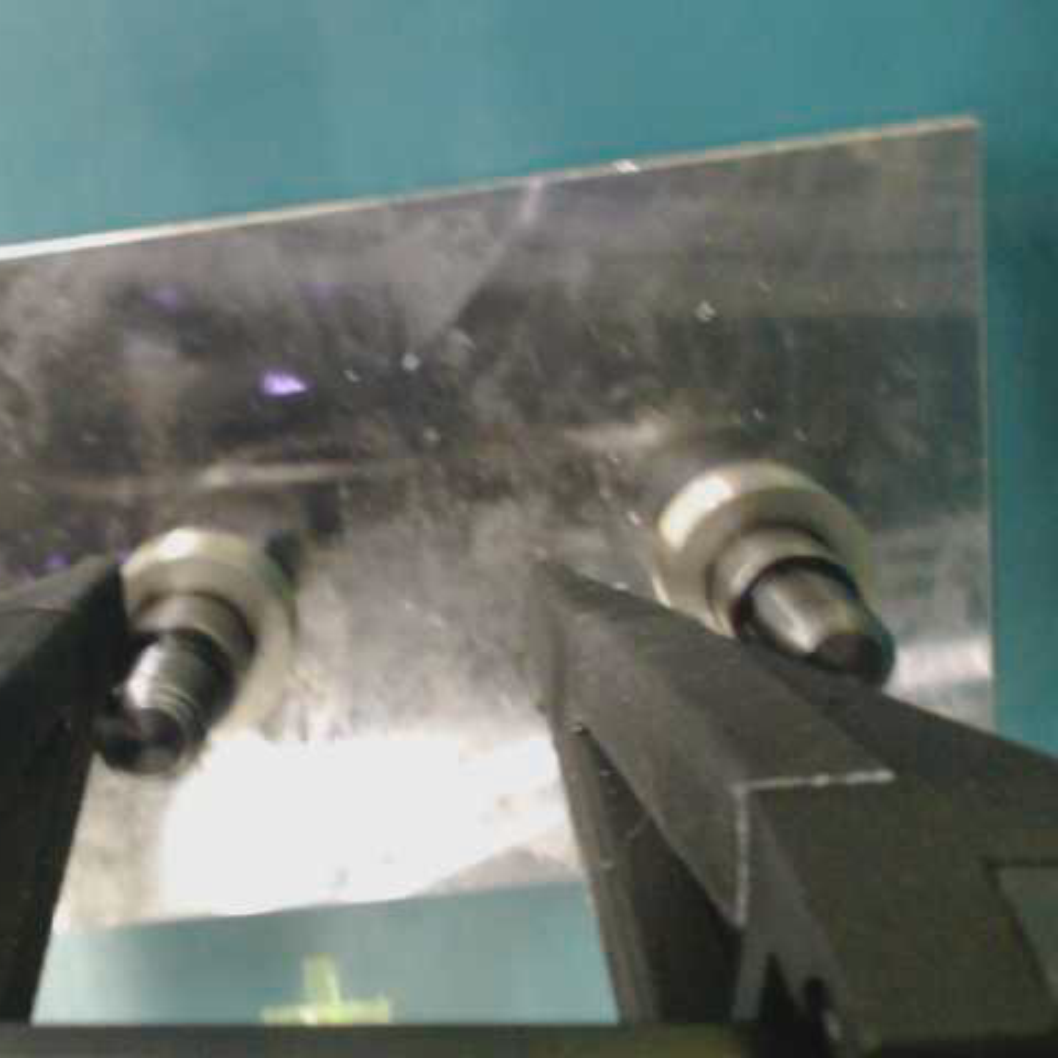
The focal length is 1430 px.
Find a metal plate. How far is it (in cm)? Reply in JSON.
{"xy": [428, 384], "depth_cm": 19.0}
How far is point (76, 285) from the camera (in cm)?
18.9
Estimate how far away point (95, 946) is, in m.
0.243
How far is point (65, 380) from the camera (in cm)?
19.2
